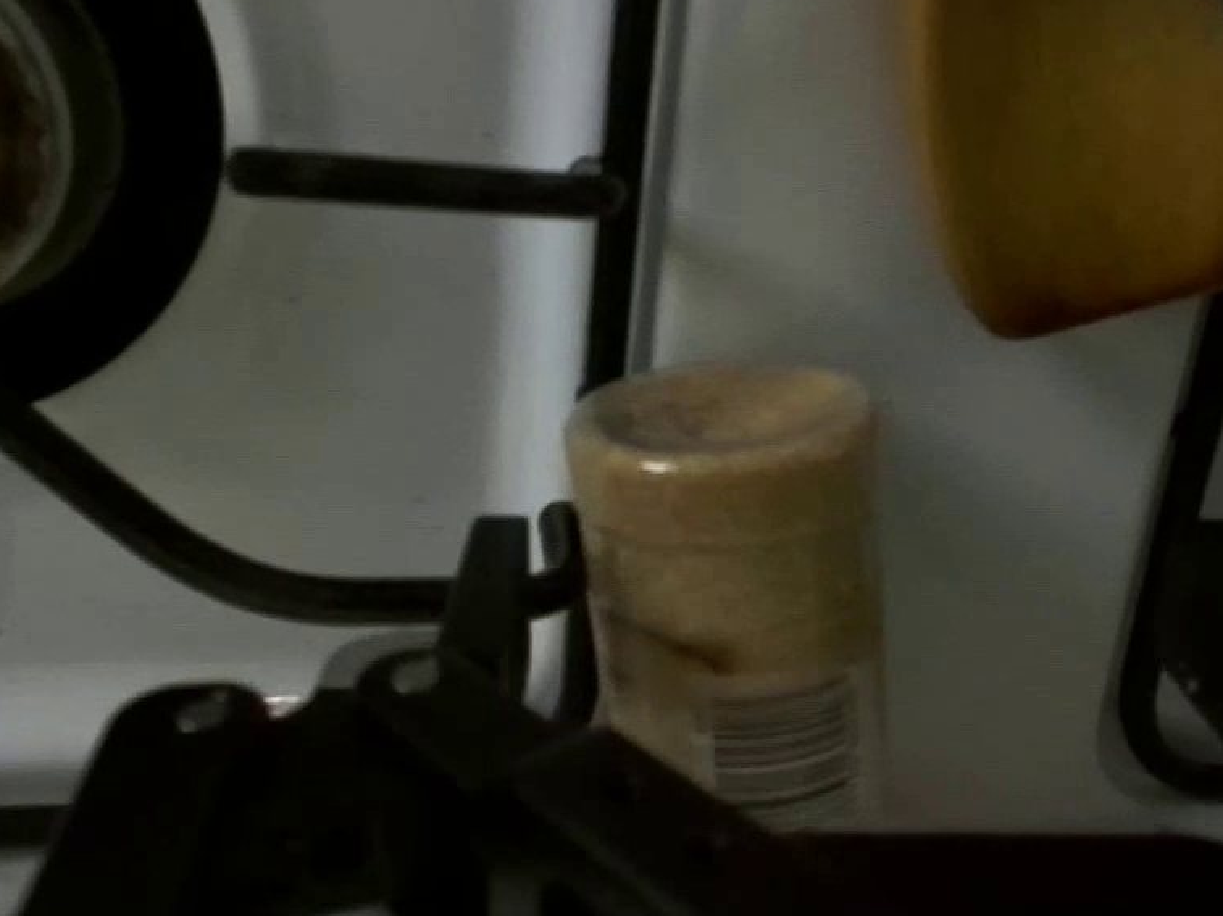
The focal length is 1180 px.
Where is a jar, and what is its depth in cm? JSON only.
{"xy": [726, 557], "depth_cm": 15.3}
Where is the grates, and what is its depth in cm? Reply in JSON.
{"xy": [418, 183], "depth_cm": 14.8}
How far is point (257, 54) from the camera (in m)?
0.185
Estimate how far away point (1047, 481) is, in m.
0.211
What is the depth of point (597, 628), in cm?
17.0
